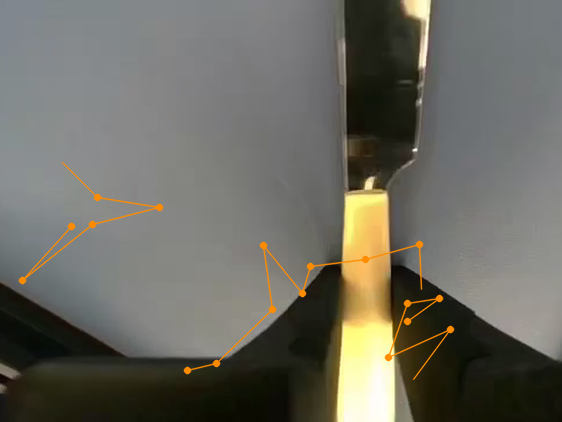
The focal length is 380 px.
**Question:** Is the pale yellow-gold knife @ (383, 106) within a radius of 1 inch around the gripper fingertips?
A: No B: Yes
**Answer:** A

